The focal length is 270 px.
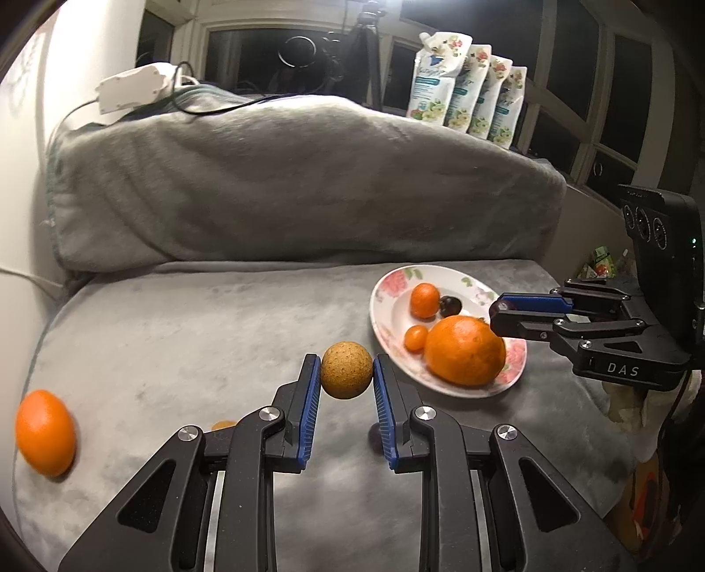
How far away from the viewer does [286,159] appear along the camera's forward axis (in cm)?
24.7

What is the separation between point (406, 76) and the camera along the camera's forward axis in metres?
0.806

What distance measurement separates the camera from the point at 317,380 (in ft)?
0.344

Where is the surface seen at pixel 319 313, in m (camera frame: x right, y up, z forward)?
(-0.029, -0.022, 0.280)

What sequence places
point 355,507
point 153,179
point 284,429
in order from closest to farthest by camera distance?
point 284,429
point 355,507
point 153,179

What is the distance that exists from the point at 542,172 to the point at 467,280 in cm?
27.2

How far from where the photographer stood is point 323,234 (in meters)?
0.319

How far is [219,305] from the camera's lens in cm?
26.6

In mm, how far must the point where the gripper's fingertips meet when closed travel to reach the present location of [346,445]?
94

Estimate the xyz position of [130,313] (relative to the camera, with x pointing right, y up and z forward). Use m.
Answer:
(-0.241, -0.024, 0.231)

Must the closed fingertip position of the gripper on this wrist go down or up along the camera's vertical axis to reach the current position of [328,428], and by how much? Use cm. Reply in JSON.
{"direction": "down", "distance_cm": 7.0}

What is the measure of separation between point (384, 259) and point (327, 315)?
5.44 inches

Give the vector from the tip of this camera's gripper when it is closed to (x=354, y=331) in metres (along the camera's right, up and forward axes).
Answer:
(0.007, -0.005, 0.138)

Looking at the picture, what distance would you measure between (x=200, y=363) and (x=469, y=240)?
1.333ft

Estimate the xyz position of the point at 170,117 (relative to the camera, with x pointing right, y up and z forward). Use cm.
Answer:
(-18.2, 18.0, 19.1)

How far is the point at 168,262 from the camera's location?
0.293m

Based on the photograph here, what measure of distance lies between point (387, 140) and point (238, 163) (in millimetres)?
160

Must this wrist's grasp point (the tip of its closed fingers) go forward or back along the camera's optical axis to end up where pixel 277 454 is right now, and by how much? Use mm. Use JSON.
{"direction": "back", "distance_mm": 65}

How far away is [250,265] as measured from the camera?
32.6cm

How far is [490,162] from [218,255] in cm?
38.9

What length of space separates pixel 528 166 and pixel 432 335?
1.138 ft

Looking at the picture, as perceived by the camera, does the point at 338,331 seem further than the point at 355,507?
Yes

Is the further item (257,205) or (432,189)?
(432,189)

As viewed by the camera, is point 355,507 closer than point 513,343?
Yes

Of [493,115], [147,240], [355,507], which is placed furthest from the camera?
[493,115]

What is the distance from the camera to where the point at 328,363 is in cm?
11.6

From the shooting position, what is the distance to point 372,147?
0.858ft
